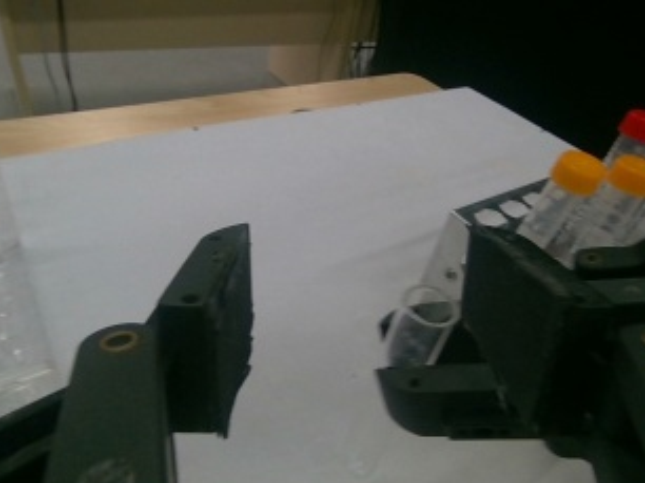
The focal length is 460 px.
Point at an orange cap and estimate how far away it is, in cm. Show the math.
Position in the image: (580, 171)
Edges: (560, 160), (596, 184)
Apparent span = sqrt((596 - 560)^2 + (184 - 160)^2) = 43 px
True span: about 1.9 cm
Depth = focal length * true span / apparent span = 460 * 1.9 / 43 = 20.3 cm
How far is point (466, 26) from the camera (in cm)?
125.6
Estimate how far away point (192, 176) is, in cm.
36.8
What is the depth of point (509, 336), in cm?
8.5
